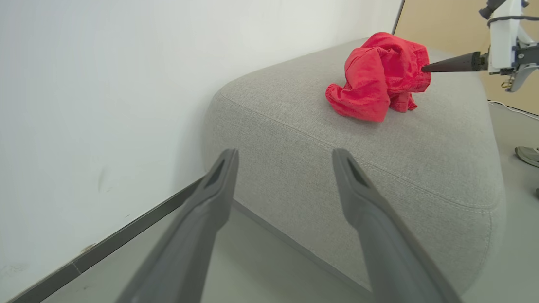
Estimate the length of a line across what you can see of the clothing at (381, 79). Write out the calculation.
True size ≈ 14.0 cm
Endpoints: (360, 119), (403, 39)
Size in pixels = √((403 - 360)² + (119 - 39)²) = 91 px
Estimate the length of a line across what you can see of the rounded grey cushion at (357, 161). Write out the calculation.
True size ≈ 49.0 cm
Endpoints: (206, 116), (504, 206)
Size in pixels = √((504 - 206)² + (206 - 116)²) = 311 px
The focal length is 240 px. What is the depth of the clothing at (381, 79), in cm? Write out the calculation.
Distance from the camera = focal length × true size / size in pixels = 240 × 14.0 / 91 = 36.9 cm
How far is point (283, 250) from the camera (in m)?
0.53
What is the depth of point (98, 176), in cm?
39.6
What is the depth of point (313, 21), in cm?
71.9
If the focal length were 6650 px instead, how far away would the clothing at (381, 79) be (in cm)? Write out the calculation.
Distance from the camera = focal length × true size / size in pixels = 6650 × 14.0 / 91 = 1023.1 cm
